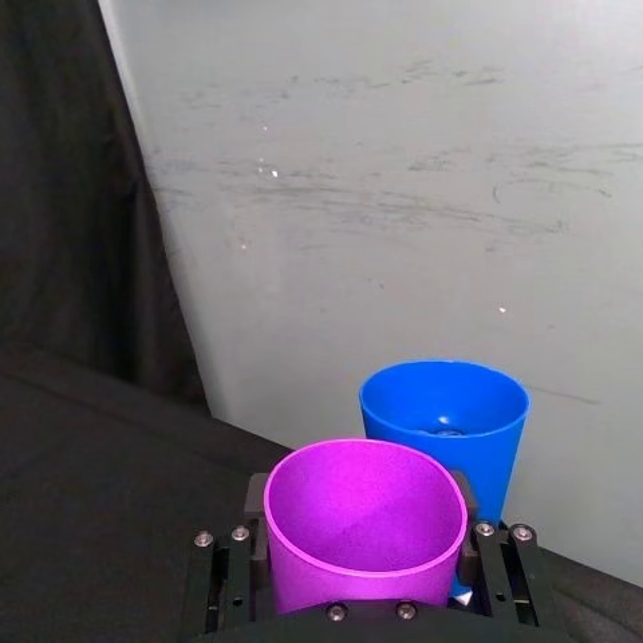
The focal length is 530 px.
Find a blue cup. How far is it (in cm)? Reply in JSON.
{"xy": [458, 411], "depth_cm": 22.9}
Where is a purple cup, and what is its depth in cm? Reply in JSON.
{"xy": [366, 515], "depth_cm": 16.5}
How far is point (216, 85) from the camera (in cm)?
72.5
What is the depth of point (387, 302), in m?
0.687
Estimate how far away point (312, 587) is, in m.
0.121
